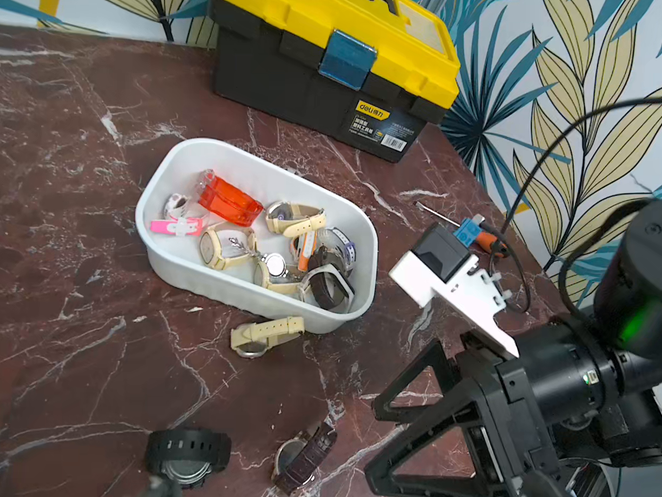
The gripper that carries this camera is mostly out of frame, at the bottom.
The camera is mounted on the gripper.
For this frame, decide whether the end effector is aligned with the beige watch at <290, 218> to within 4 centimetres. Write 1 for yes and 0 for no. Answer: 0
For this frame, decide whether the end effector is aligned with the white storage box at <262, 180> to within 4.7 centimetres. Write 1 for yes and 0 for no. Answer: 0
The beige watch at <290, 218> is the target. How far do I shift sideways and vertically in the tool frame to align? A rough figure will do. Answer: 3 inches to the left; 2 inches down
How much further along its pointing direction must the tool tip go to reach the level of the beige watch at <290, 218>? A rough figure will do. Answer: ~15 inches
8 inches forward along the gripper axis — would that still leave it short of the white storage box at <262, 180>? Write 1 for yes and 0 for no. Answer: 1
